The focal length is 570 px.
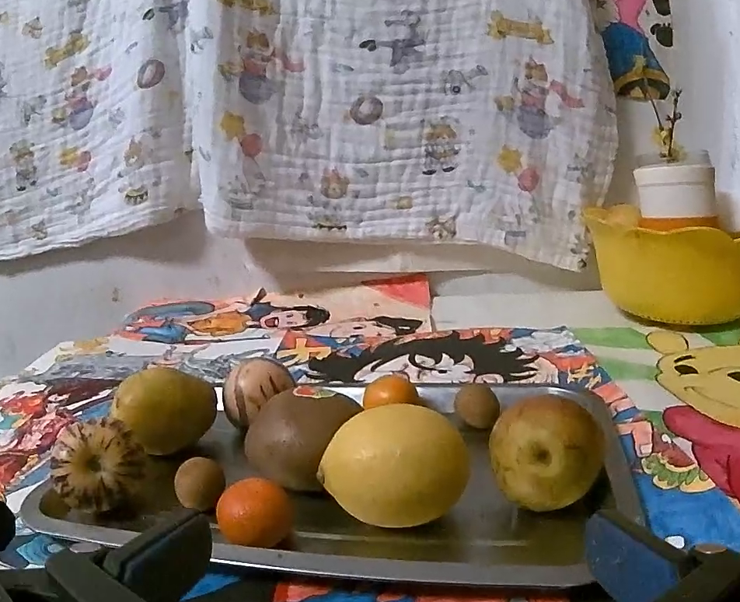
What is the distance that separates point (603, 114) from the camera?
1.912ft

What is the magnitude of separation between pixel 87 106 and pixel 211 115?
216 mm

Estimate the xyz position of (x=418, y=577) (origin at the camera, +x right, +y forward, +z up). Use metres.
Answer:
(0.017, 0.197, -0.101)

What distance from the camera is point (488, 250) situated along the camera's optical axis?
0.66 metres

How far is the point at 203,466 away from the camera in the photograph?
0.906 feet

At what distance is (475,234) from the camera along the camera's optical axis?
2.085 ft

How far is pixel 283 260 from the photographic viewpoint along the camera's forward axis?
67.6 centimetres

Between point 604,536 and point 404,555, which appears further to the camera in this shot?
point 404,555

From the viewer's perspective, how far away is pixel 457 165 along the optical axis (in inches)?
24.55

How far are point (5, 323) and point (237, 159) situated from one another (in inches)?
18.65

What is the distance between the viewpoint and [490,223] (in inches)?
24.78

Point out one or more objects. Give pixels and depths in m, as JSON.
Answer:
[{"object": "yellow scalloped bowl", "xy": [675, 271], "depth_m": 0.463}, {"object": "fruit-laden tray", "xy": [493, 551], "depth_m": 0.221}, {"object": "crinkled muslin cloth", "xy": [267, 49], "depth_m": 0.603}]

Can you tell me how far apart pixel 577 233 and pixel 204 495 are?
50.4cm

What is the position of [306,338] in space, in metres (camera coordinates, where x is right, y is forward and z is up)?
(-0.059, 0.540, -0.035)

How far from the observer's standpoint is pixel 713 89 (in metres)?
0.59

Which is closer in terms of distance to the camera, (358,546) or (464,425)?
(358,546)

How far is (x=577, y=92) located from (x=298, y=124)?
306mm

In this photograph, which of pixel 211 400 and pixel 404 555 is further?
pixel 211 400
